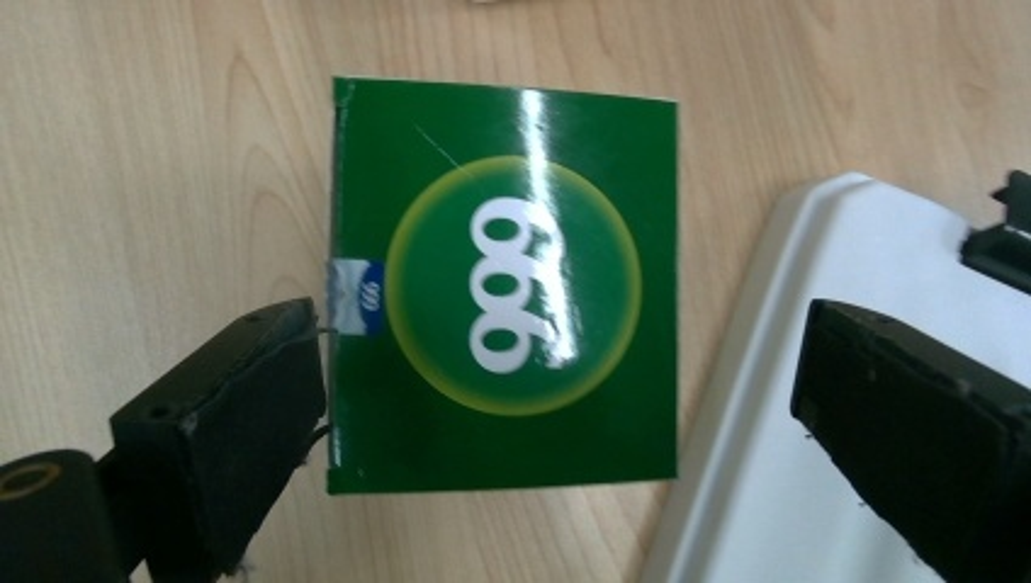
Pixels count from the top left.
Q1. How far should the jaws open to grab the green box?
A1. approx. 2.9 inches

